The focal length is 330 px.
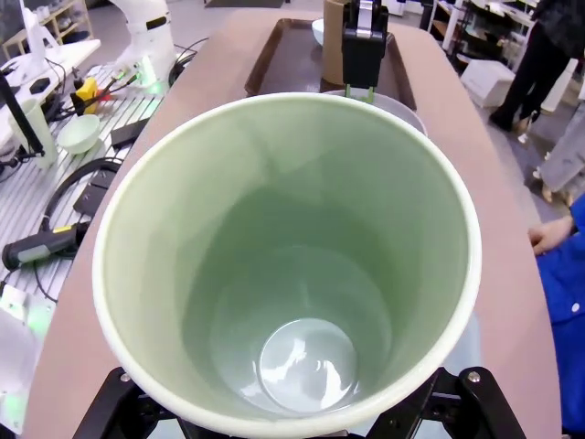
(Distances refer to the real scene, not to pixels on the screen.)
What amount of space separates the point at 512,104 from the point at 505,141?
28.5 centimetres

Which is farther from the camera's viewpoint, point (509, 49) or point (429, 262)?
point (509, 49)

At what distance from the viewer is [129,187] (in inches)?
3.55

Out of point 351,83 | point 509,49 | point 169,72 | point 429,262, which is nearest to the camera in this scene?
point 429,262

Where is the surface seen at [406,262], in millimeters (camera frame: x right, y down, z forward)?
(40, 13, 115)

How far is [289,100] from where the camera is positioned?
10.4 centimetres

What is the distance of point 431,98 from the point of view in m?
0.577

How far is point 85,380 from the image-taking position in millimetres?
261

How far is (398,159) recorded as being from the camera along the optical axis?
10.0 centimetres

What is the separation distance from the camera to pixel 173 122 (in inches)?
19.39

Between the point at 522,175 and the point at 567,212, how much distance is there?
15.80 inches

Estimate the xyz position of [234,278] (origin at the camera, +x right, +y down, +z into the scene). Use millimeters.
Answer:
(-28, 23, 144)

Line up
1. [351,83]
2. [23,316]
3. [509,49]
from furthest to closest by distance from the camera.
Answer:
[509,49] → [23,316] → [351,83]

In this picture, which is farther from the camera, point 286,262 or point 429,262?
point 286,262

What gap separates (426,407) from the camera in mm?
81

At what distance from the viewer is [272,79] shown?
1.875 ft

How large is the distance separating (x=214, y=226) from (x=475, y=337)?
28.4cm

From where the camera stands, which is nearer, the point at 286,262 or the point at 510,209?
the point at 286,262

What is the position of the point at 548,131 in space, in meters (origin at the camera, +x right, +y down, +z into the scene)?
(2.143, -0.809, 2.152)

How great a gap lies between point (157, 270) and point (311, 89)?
1.723 feet

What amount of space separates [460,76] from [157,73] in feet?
8.459

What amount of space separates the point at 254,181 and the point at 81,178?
65.8 centimetres

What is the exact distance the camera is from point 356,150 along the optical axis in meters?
0.111
